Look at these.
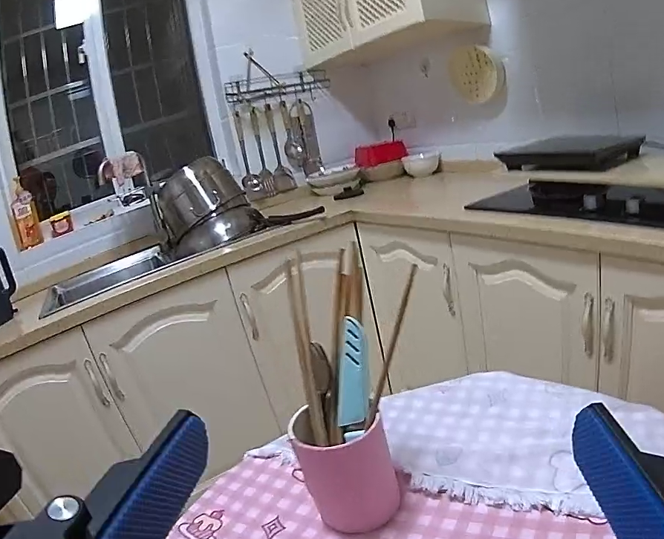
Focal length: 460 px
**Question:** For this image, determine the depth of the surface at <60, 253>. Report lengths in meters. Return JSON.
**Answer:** {"estimate_m": 1.478}

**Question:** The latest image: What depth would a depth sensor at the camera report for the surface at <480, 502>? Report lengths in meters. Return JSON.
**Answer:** {"estimate_m": 0.363}

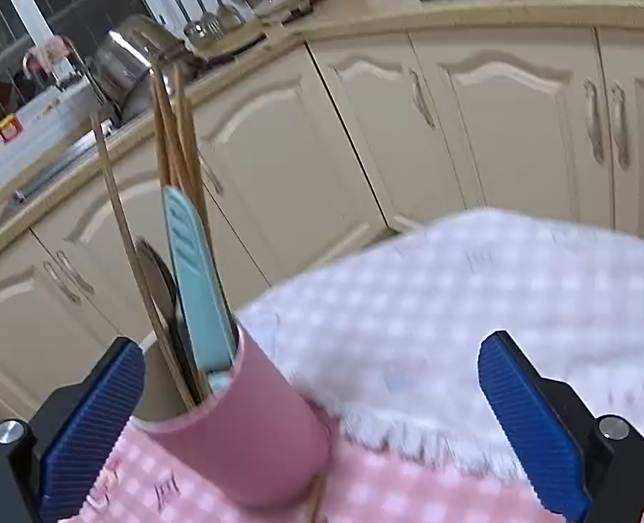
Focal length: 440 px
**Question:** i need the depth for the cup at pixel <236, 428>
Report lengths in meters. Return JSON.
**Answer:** {"estimate_m": 0.201}

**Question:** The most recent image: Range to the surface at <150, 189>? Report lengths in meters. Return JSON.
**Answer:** {"estimate_m": 1.019}

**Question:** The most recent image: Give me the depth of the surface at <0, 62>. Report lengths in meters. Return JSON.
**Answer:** {"estimate_m": 1.167}

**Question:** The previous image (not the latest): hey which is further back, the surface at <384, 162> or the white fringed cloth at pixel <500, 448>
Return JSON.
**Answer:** {"estimate": "surface at <384, 162>"}

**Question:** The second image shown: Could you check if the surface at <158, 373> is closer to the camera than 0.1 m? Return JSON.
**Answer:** {"estimate": false}

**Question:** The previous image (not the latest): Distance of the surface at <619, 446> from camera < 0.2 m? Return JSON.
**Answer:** {"estimate": true}

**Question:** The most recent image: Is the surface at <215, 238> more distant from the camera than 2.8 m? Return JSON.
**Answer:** {"estimate": false}

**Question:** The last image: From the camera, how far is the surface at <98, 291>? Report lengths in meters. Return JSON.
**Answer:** {"estimate_m": 1.033}

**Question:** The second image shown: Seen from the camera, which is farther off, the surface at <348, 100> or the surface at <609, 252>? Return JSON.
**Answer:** {"estimate": "surface at <348, 100>"}

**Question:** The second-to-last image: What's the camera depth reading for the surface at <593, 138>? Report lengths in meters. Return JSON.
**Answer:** {"estimate_m": 1.032}

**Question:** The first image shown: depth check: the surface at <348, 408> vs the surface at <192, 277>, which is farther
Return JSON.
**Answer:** {"estimate": "surface at <192, 277>"}

